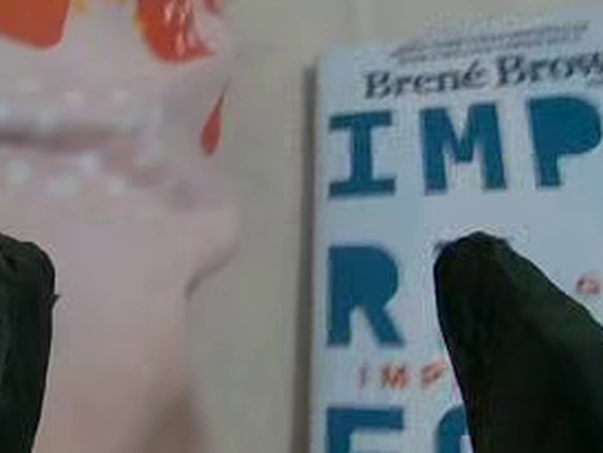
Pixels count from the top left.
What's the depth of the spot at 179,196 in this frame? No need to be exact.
23 centimeters
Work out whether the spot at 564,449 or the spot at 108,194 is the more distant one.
the spot at 108,194
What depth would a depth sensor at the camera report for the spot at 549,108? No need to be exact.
35 centimeters
